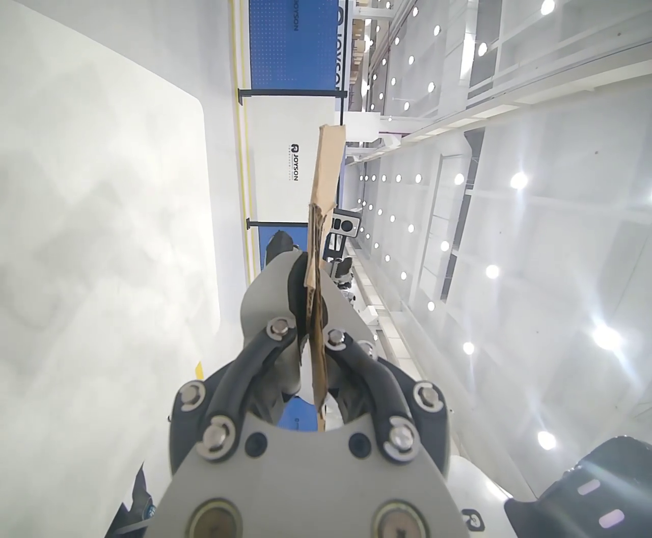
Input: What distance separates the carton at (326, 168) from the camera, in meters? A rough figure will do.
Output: Approximately 0.12 meters.
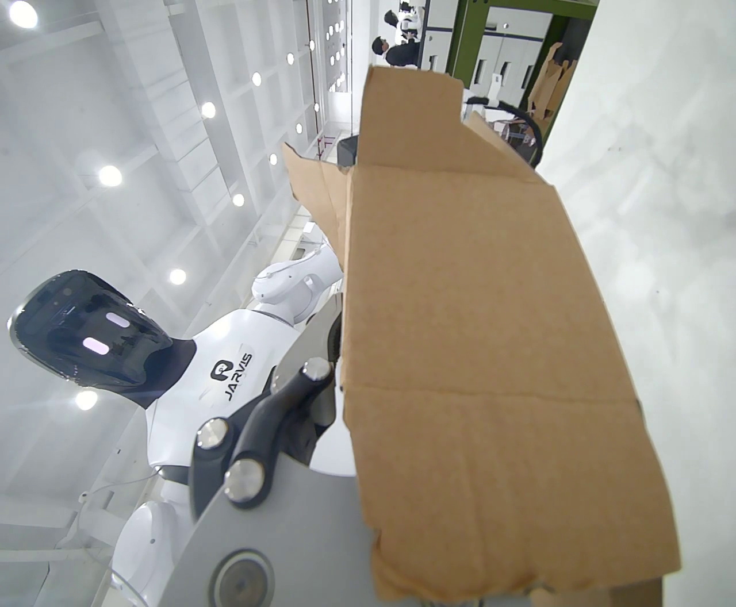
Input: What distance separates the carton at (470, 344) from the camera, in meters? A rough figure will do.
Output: Approximately 0.06 meters.
